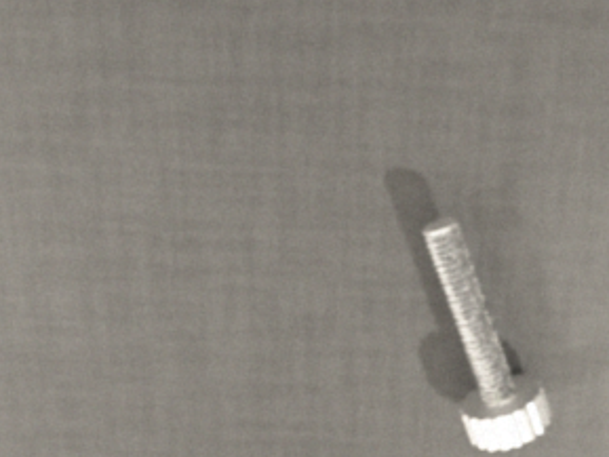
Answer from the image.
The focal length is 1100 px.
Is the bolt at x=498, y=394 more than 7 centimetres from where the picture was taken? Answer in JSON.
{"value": true}
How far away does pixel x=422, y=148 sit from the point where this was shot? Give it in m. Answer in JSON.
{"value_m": 0.175}
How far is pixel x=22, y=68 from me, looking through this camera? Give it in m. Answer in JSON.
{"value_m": 0.177}
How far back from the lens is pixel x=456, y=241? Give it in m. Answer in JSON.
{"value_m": 0.171}
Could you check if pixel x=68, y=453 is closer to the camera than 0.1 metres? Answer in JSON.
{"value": false}
